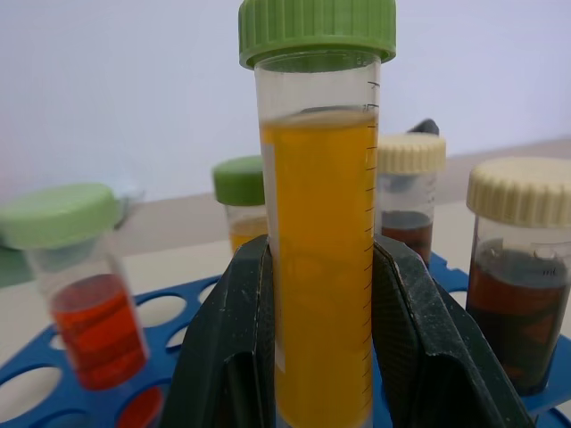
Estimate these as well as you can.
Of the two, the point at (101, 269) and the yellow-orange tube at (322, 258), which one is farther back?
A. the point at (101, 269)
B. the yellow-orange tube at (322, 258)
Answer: A. the point at (101, 269)
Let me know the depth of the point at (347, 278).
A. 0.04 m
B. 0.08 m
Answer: B. 0.08 m
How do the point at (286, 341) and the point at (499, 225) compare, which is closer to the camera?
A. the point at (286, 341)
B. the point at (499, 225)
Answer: A. the point at (286, 341)
